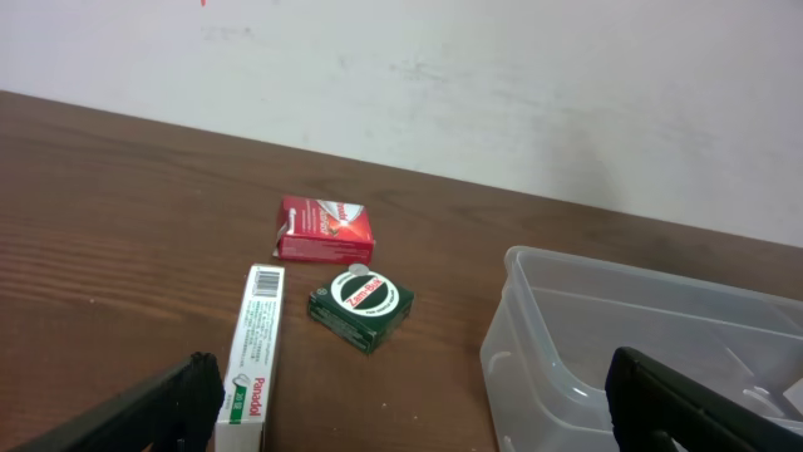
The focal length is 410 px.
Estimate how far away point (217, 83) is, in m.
0.541
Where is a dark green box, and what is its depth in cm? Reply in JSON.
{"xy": [360, 305], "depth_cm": 31.9}
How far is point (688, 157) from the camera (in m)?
0.637
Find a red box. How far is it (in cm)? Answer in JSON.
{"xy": [324, 227], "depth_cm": 38.5}
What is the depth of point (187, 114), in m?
0.560
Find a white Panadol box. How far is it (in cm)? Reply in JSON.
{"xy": [252, 358], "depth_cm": 22.6}
